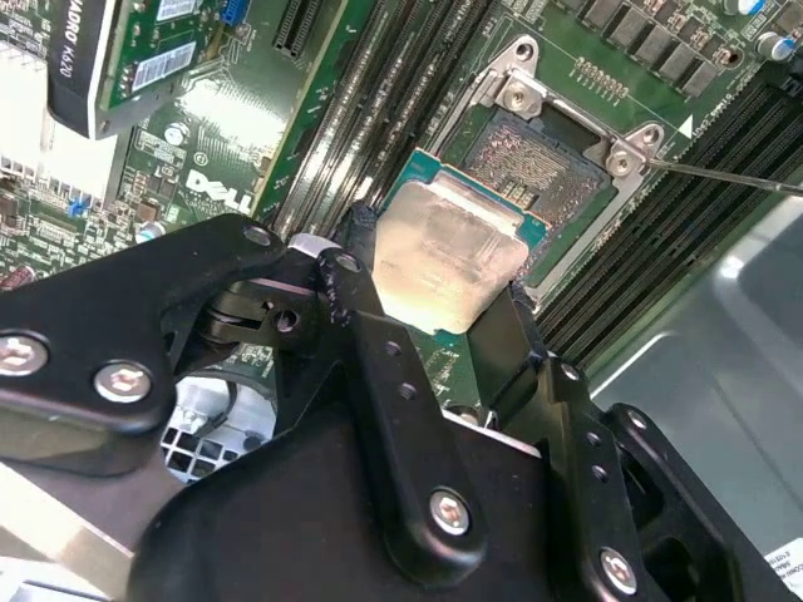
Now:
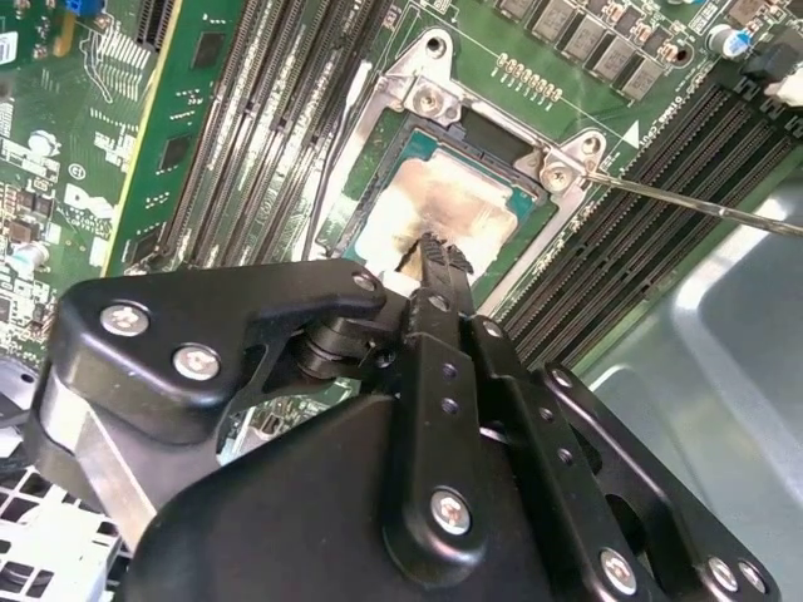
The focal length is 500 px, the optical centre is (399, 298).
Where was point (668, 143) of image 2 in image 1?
[718, 134]
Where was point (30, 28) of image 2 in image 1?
[203, 37]
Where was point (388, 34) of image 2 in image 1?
[483, 41]
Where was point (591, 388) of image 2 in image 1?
[638, 354]
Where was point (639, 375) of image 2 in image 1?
[684, 340]
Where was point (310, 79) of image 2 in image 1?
[416, 79]
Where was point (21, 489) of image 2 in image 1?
hidden
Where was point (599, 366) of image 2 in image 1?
[645, 334]
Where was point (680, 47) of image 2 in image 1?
[733, 51]
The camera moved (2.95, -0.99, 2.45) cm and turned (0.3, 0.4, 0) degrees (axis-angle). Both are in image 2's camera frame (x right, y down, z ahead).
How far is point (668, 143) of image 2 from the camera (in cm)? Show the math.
Same point in image 1: (718, 134)
Lens distortion: small
Without the rotation = (718, 134) rotated by (-0.3, -0.4, 0) degrees = (713, 138)
Parallax in x = 713 − 668 = 45 px
Pixels from centre = 713 − 399 = 314 px
Depth = (focal length × move right − pixels from centre × move ahead) / parallax = (500 × 2.95 − 314 × 2.45) / 45 = (1475 − 769.3) / 45 = 705.7 / 45 = 15.7 cm
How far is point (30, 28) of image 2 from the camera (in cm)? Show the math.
Same point in image 1: (203, 37)
Lens distortion: small
Without the rotation = (203, 37) rotated by (-0.3, -0.4, 0) degrees = (200, 40)
Parallax in x = 200 − 30 = 170 px
Pixels from centre = 200 − 399 = -199 px
Depth = (focal length × move right − pixels from centre × move ahead) / parallax = (500 × 2.95 − (-199) × 2.45) / 170 = (1475 − (-487.55)) / 170 = 1962.55 / 170 = 11.5 cm
